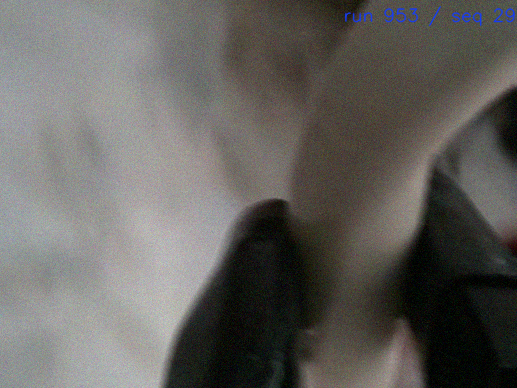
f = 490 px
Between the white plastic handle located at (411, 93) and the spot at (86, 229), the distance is 34.3 inches.
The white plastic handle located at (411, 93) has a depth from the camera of 2.4 inches.
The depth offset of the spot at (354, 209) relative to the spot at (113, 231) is -32.3 inches.
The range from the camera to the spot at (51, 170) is 34.3 inches.
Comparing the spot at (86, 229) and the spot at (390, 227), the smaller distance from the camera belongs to the spot at (390, 227).
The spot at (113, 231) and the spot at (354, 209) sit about 34.1 inches from each other.
